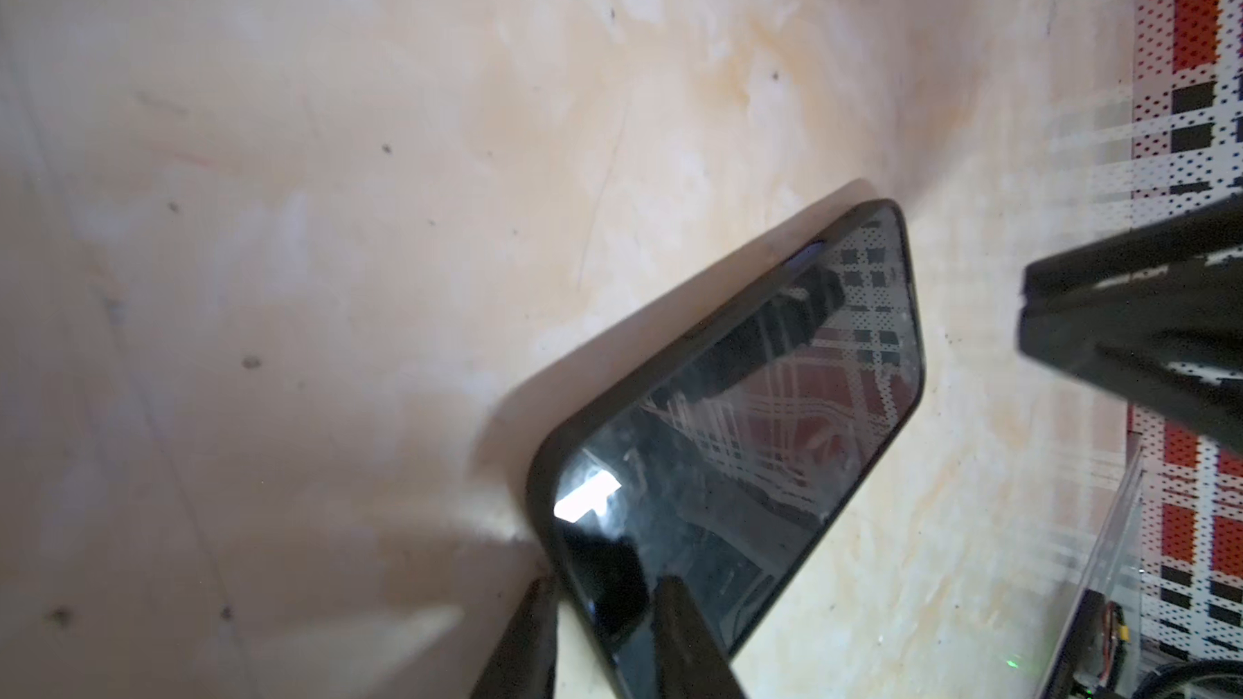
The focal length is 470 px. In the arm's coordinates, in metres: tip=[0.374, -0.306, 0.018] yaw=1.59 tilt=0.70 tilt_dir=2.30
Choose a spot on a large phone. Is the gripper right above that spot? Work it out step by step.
Large phone: pixel (699, 477)
Where the gripper would land: (597, 607)
Offset right in the picture ~ 0.027 m
Offset up in the picture ~ 0.020 m
Picture right, in the arm's axes = (cos(yaw), sin(yaw)) = (cos(1.59), sin(1.59)) = (-0.019, 1.000)
Picture up, in the arm's axes = (-sin(yaw), cos(yaw)) = (-1.000, -0.019)
Move = offset right * picture right + offset up * picture up = 0.027 * (-0.019, 1.000) + 0.020 * (-1.000, -0.019) = (-0.021, 0.027) m
Goal = tip + move = (0.374, -0.306) + (-0.021, 0.027) = (0.353, -0.279) m
Length of the move = sqrt((-0.021)**2 + 0.027**2) = 0.034 m
Lined up (within 0.02 m)? 0.034 >= 0.02, so no
